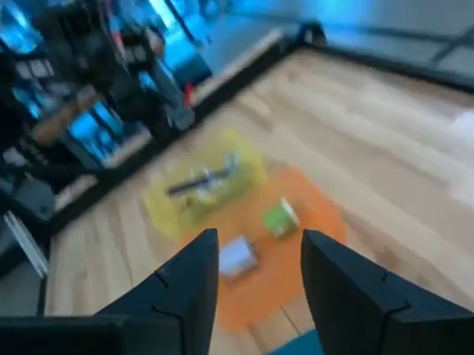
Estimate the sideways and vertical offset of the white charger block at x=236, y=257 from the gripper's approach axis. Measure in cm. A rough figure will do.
1cm left, 18cm down
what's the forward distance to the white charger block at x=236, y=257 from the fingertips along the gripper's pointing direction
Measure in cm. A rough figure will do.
about 28cm
